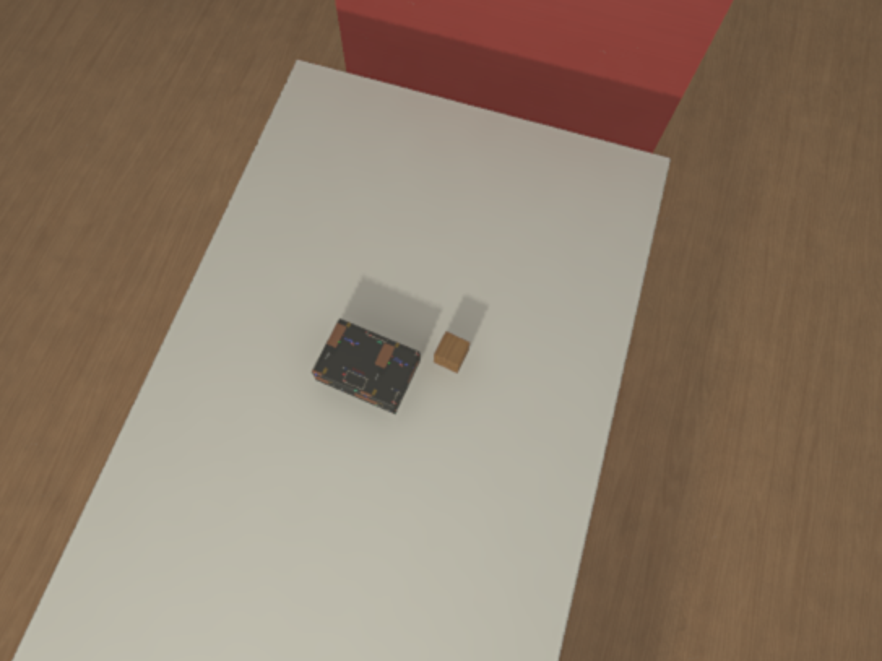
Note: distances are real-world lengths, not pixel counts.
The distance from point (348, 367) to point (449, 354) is 112 mm.
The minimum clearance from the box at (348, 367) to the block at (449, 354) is 15 mm.
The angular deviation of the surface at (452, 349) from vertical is 89 deg.
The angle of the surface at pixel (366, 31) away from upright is 0 deg.
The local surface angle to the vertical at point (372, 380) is 90 deg.
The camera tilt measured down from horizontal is 70 deg.
